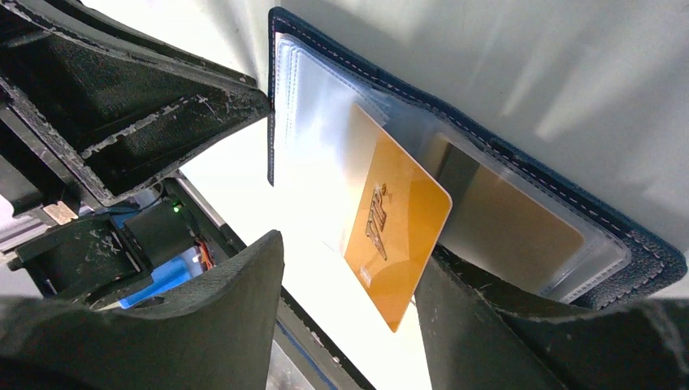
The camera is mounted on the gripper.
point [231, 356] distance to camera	8.2cm
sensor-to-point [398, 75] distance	12.1cm
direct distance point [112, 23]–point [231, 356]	15.1cm
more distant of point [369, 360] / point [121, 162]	Point [369, 360]
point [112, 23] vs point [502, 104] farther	Point [112, 23]
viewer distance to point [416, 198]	11.3cm
